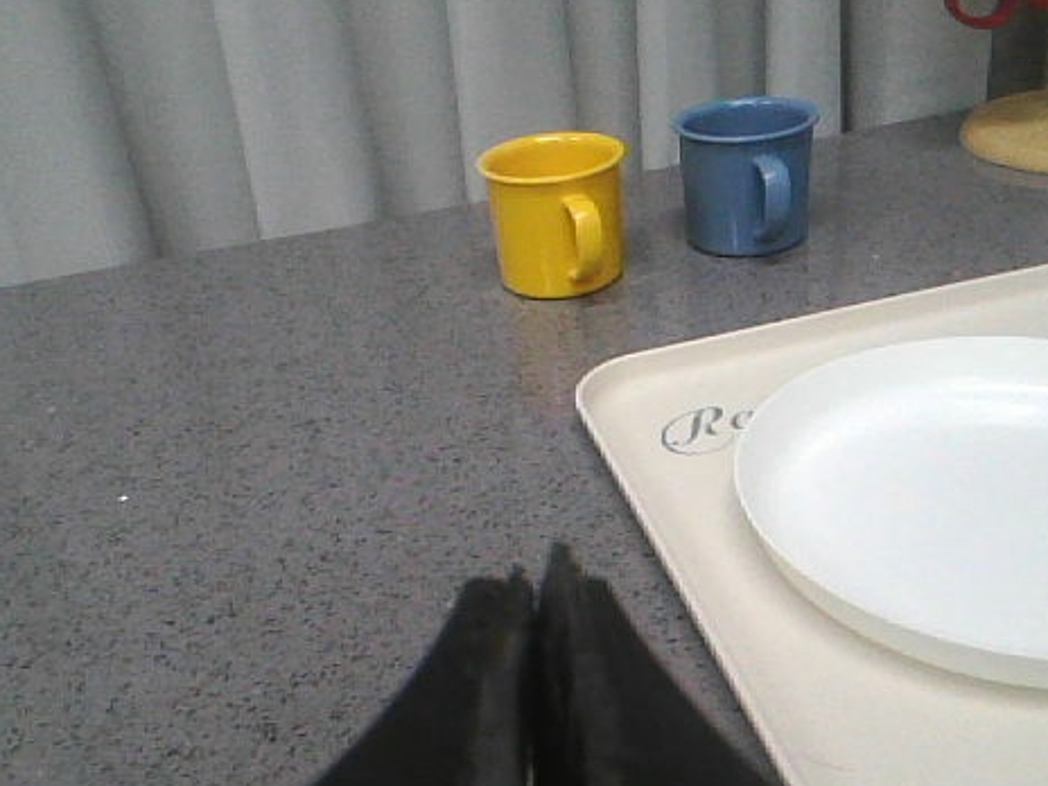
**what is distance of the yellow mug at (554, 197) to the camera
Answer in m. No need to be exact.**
0.56

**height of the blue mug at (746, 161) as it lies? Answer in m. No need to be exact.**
0.07

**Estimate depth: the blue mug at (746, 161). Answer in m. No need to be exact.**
0.58

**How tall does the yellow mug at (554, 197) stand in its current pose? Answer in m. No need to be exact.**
0.07

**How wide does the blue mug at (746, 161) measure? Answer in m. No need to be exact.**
0.07

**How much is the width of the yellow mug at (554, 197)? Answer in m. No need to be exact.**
0.07

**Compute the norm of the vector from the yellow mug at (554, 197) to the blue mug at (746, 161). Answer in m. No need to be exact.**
0.11

